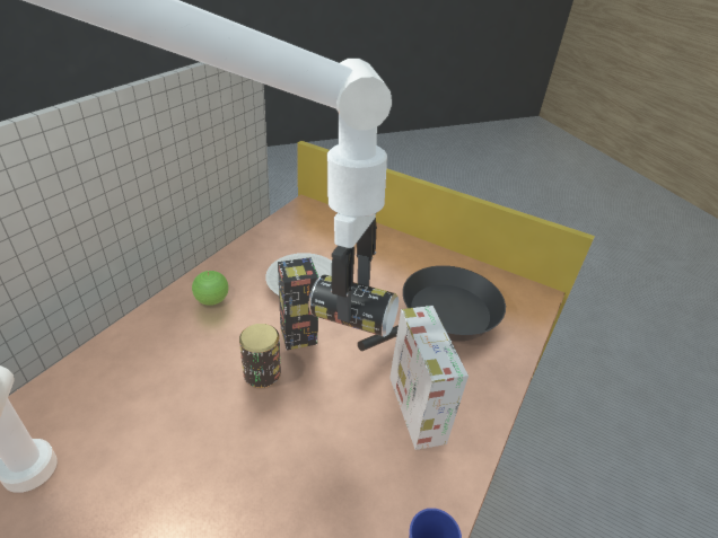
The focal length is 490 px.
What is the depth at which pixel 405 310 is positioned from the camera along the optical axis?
2.897ft

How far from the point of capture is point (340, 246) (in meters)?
0.63

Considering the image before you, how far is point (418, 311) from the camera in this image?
2.897ft

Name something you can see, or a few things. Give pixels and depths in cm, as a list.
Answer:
- can (364, 306): 70.5 cm
- box (427, 377): 78.4 cm

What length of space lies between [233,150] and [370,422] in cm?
88.8

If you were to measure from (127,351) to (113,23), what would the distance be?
2.429 feet

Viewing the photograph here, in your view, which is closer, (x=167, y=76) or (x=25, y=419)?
(x=25, y=419)

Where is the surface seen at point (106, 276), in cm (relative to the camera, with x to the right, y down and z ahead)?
(-60.7, 1.9, 119.0)

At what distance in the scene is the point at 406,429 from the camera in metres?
0.92

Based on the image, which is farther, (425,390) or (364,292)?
(425,390)

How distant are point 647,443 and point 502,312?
1135 millimetres

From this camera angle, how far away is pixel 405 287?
1172mm

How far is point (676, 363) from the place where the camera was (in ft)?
6.99

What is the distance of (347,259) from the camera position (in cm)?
62.9

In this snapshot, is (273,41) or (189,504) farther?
(189,504)

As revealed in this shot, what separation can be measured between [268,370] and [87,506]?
0.35 meters

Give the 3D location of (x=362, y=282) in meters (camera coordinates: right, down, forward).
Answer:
(0.006, 0.021, 0.756)

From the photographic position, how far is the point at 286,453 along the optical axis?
85.9cm
